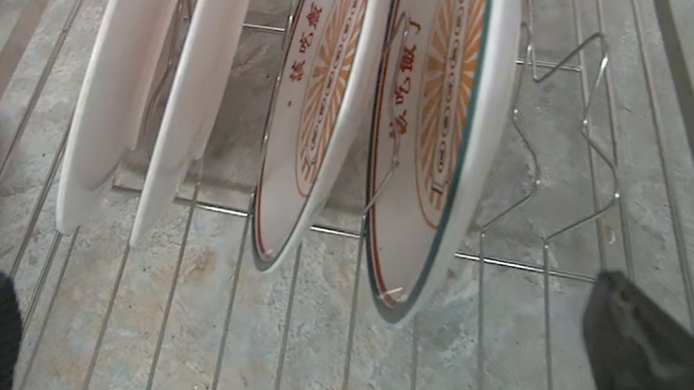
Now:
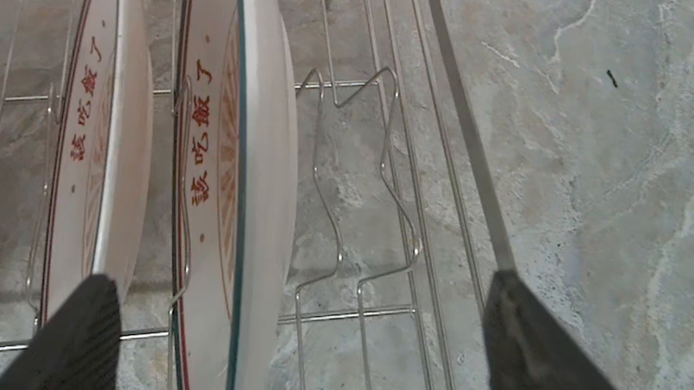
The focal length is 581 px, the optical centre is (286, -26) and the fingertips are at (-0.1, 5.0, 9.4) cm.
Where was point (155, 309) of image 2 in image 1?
[346, 224]
